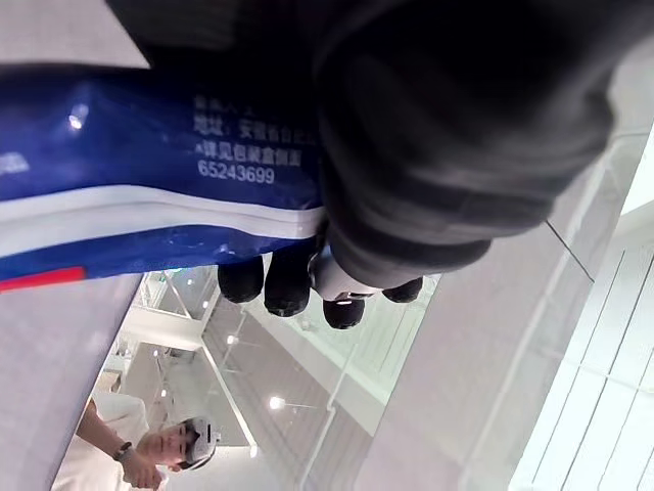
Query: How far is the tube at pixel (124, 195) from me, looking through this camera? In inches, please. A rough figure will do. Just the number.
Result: 3
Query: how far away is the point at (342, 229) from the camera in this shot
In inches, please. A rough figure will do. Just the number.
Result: 3
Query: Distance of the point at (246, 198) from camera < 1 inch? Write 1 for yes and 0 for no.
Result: 0
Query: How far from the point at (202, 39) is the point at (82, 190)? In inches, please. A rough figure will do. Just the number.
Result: 2
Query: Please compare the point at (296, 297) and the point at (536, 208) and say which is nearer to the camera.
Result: point at (536, 208)
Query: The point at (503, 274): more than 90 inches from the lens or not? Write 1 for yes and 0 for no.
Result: 0
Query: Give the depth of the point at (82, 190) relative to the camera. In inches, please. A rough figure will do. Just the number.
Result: 3
